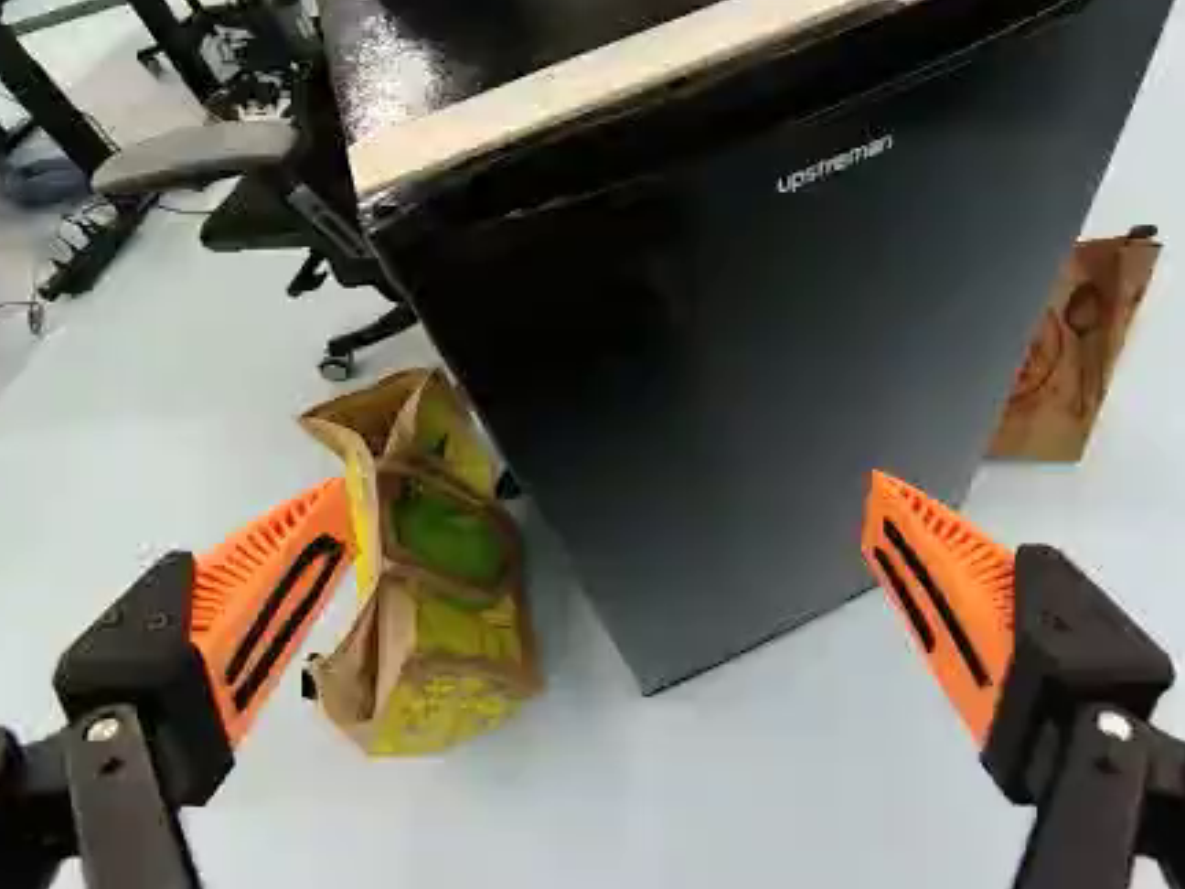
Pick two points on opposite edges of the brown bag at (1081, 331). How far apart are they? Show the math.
Actual span ≈ 34.7 cm
Endpoints: (1031, 460), (1118, 238)
Apparent span = √((1118 − 1031)² + (460 − 238)²) = 238 px
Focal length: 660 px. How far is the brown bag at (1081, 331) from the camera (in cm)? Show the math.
Depth = focal length × actual span ÷ apparent span = 660 × 34.7 ÷ 238 = 96.2 cm
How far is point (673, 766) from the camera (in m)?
0.816
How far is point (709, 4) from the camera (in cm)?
35.4
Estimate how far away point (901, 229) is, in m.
0.405
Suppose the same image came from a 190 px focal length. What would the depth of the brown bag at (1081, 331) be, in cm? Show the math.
Depth = focal length × actual span ÷ apparent span = 190 × 34.7 ÷ 238 = 27.7 cm
